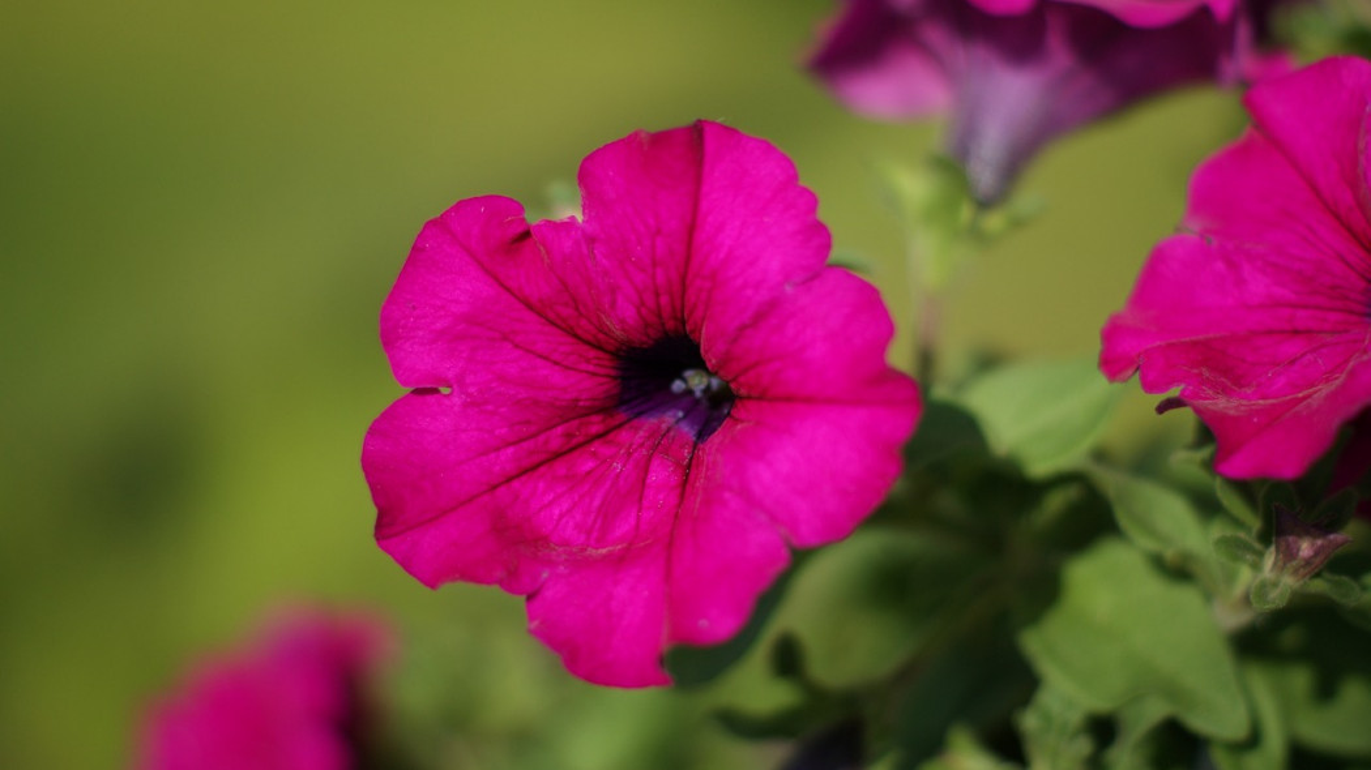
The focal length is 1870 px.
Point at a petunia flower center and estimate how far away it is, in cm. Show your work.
Pixel: (674, 386)
Edge pixels: (620, 359), (727, 413)
Span in pixels = √((727 - 620)² + (413 - 359)²) = 120 px
Physical span ≈ 1.5 cm
Depth = focal length · physical span / span in pixels = 1870 · 1.5 / 120 = 23.4 cm
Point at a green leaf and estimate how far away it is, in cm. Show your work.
Pixel: (1135, 642)
Edge pixels: (1059, 597), (1244, 709)
Span in pixels = √((1244 - 1059)² + (709 - 597)²) = 216 px
Physical span ≈ 2.7 cm
Depth = focal length · physical span / span in pixels = 1870 · 2.7 / 216 = 23.4 cm
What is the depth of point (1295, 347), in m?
0.203
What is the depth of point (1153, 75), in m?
0.263
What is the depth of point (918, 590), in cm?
25.4
